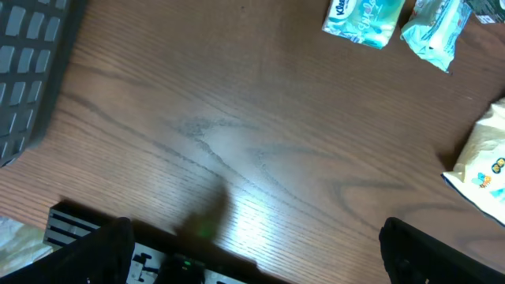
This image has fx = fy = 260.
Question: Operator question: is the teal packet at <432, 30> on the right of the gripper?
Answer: yep

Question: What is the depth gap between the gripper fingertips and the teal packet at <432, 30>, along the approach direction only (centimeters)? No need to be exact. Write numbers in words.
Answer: twenty-one centimetres

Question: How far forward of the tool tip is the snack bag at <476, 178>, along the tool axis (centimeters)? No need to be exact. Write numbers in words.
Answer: nineteen centimetres

